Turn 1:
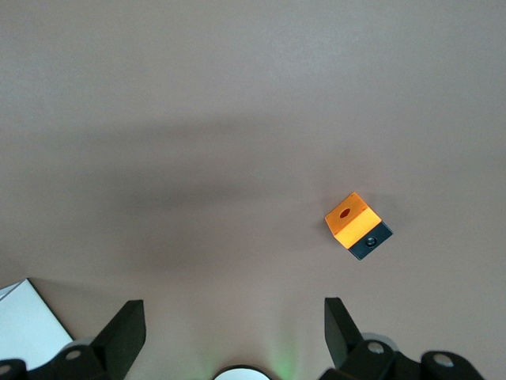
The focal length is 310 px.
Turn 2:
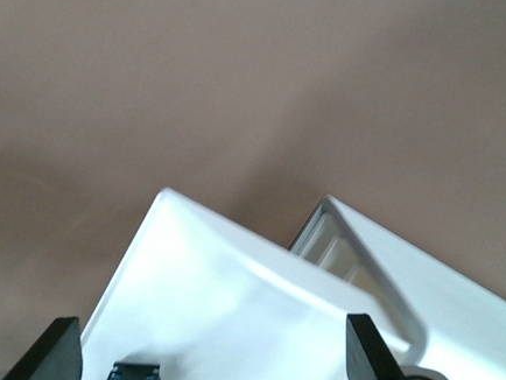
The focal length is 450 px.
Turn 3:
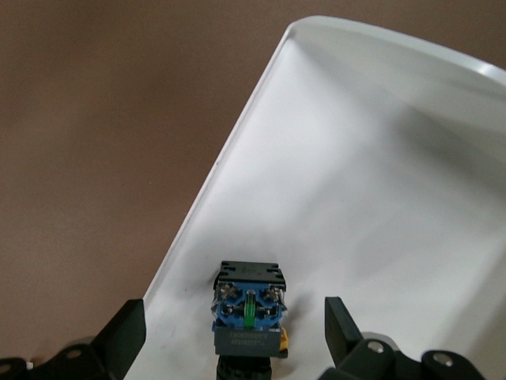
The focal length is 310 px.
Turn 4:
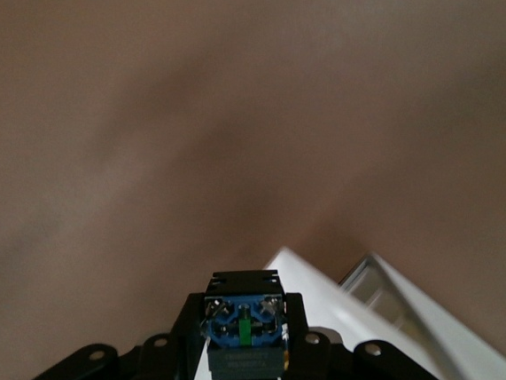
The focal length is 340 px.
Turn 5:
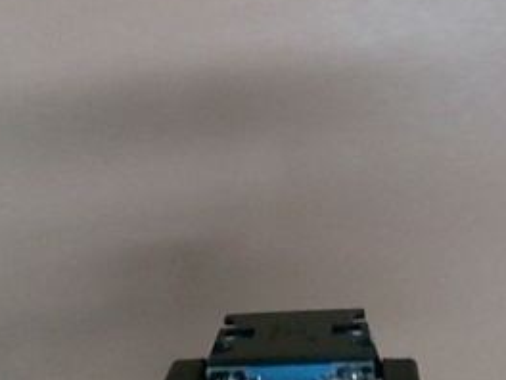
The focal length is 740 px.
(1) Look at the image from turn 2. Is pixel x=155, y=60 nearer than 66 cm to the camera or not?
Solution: Yes.
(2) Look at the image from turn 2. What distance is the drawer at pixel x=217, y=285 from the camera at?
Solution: 31.2 cm.
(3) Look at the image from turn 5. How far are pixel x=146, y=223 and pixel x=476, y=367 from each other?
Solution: 15.3 cm.
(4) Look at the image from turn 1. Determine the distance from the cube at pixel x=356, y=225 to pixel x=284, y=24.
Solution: 32.2 cm.
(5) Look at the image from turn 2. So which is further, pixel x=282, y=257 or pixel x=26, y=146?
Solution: Pixel x=26, y=146.
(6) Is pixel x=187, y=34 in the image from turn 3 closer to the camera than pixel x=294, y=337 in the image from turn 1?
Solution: Yes.
